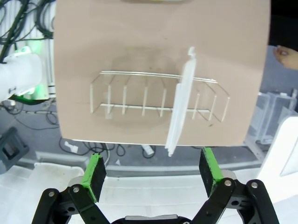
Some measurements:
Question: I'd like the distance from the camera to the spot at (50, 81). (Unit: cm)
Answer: It's about 54.6 cm away.

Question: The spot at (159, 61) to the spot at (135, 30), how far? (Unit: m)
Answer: About 0.098 m apart.

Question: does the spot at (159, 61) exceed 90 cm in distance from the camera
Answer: no

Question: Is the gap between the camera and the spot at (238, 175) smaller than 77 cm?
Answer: no

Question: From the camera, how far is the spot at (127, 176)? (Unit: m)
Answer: Estimated at 1.574 m.

